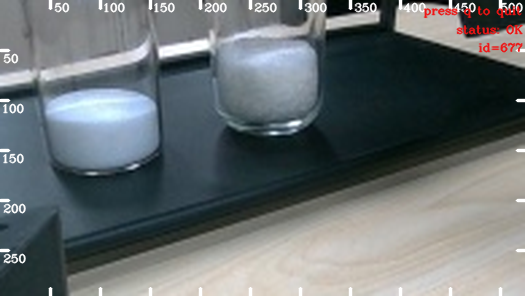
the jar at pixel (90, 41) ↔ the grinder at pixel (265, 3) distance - 8.1 centimeters
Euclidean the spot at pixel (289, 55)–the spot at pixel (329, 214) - 8.1 centimeters
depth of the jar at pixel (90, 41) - 24.6 centimeters
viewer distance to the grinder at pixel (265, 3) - 27.3 centimeters
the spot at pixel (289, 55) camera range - 28.7 centimeters
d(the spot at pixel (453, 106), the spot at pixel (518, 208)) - 10.3 centimeters
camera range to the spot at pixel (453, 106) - 34.8 centimeters
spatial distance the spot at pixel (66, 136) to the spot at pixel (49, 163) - 2.8 centimeters
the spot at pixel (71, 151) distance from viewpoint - 26.7 centimeters
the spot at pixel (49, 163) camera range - 28.4 centimeters
